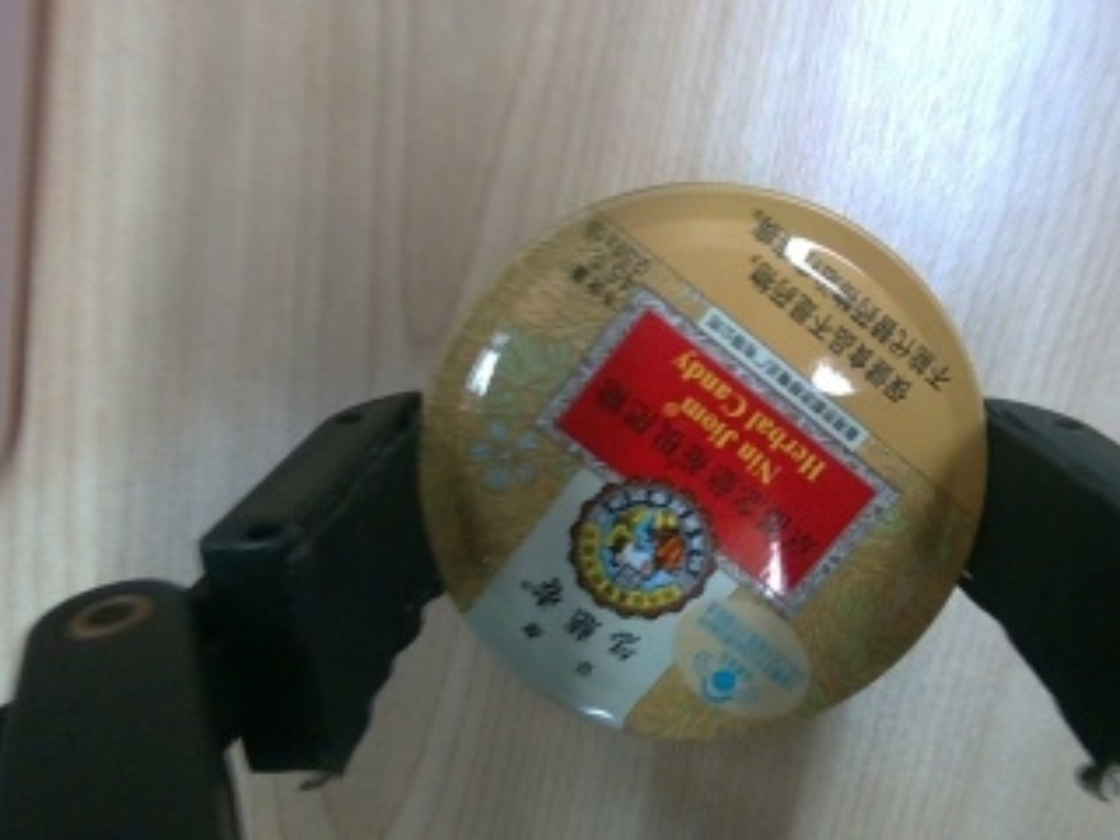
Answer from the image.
Measured across, the round candy tin comes to 62 mm.
